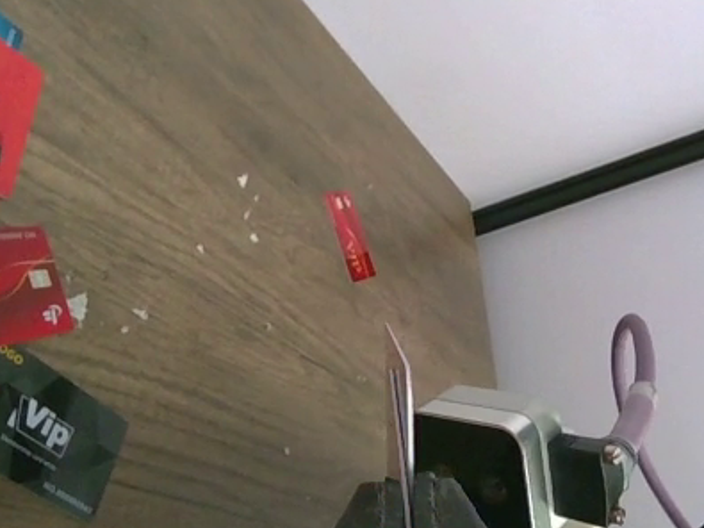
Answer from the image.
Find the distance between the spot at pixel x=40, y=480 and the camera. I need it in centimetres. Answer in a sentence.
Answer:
The range from the camera to the spot at pixel x=40, y=480 is 30.9cm.
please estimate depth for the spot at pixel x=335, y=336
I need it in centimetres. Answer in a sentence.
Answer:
The distance between the lens and the spot at pixel x=335, y=336 is 57.0cm.
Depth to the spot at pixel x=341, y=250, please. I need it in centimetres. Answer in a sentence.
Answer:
The spot at pixel x=341, y=250 appears at a camera distance of 62.4cm.
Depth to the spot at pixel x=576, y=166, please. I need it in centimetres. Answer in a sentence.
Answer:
The camera is separated from the spot at pixel x=576, y=166 by 98.2cm.
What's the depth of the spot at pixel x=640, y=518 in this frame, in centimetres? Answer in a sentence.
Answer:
In camera coordinates, the spot at pixel x=640, y=518 has a depth of 76.6cm.
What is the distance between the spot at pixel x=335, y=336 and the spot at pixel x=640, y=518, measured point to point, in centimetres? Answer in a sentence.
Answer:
Going straight from the spot at pixel x=335, y=336 to the spot at pixel x=640, y=518 covers 45.6cm.
